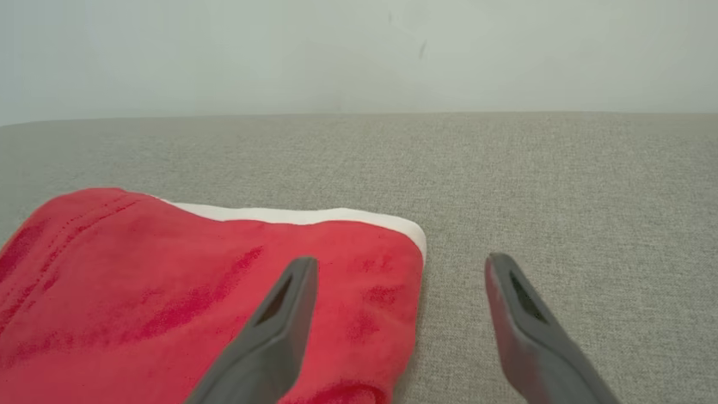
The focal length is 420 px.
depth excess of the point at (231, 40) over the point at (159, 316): 40.0 cm.
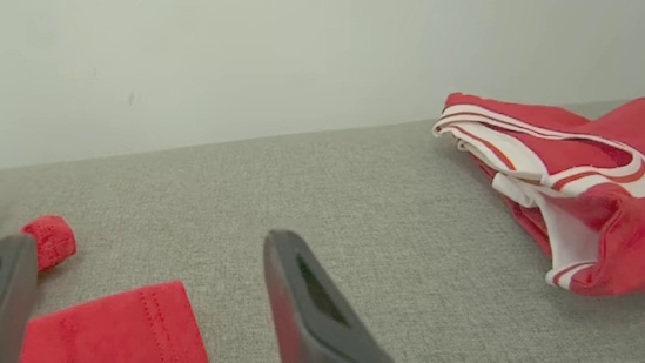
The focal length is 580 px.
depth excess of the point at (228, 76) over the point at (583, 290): 36.0 cm.
